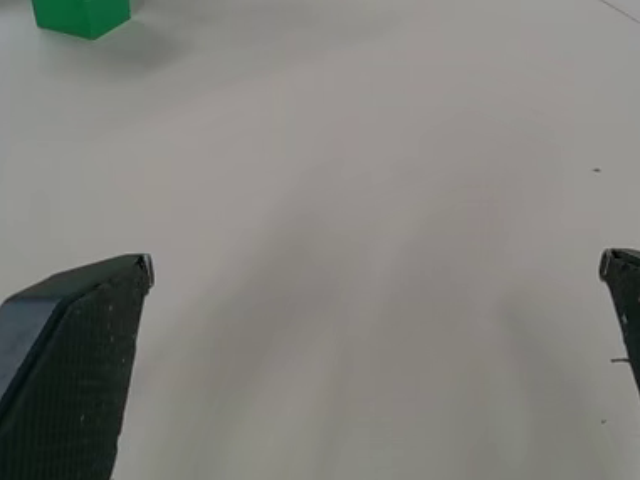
whether the spot at (578, 15) is farther from the viewer than the spot at (246, 365)
Yes

whether the spot at (204, 472) is farther from the viewer than the spot at (49, 432)
Yes

whether the spot at (351, 442) is farther from the viewer than the spot at (24, 47)
No

How far away does the spot at (111, 26) sit from the point where this was shot, in cm? Number only.
32.2

Next, the distance between the spot at (24, 47) and the spot at (246, 365). Use cm. Number only.
22.9

